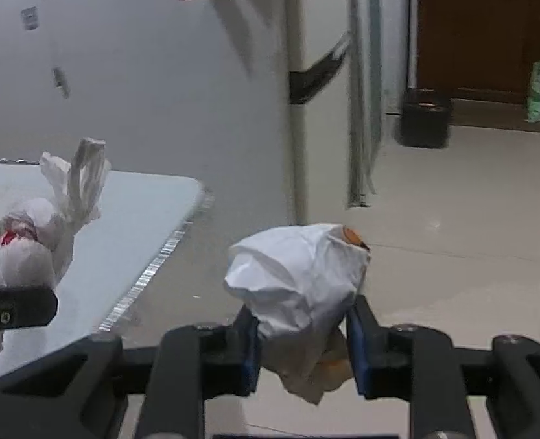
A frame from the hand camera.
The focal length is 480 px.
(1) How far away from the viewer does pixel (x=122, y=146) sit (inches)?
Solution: The camera is 45.4 in from pixel (x=122, y=146).
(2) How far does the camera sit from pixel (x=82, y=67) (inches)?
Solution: Pixel (x=82, y=67) sits about 42.4 in away.
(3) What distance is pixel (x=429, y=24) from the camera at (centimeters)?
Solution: I'd estimate 261.0 cm.
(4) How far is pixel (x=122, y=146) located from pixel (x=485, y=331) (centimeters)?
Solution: It comes to 108.4 cm.
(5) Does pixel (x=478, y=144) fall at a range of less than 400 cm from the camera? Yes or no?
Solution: Yes
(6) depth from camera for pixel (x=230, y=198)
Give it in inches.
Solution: About 44.6 in.
